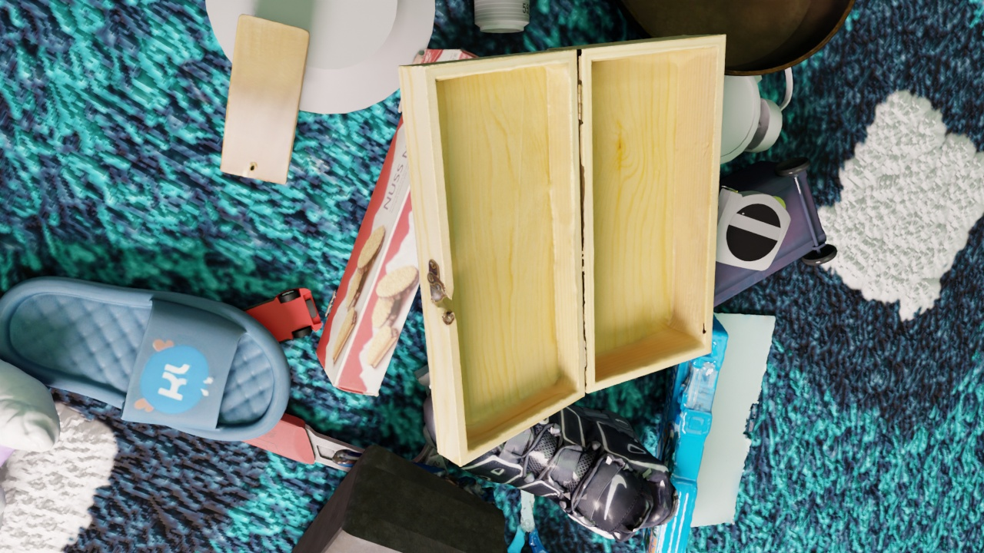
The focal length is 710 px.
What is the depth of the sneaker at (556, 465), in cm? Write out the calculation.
Opposite edges: (461, 467), (676, 505)
Physical size across the line of sight ≈ 18.3 cm
Size in the image = sqrt((676 - 461)^2 + (505 - 467)^2) = 218 px
Depth = focal length * physical size / size in the image = 710 * 18.3 / 218 = 59.6 cm
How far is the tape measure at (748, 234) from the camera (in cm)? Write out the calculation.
Opposite edges: (753, 191), (753, 270)
Physical size across the line of sight ≈ 6.5 cm
Size in the image = 270 - 191 = 79 px
Depth = focal length * physical size / size in the image = 710 * 6.5 / 79 = 58.4 cm
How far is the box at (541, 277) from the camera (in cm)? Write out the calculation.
Opposite edges: (468, 59), (468, 462)
Physical size across the line of sight ≈ 27.8 cm
Size in the image = 462 - 59 = 403 px
Depth = focal length * physical size / size in the image = 710 * 27.8 / 403 = 49.0 cm
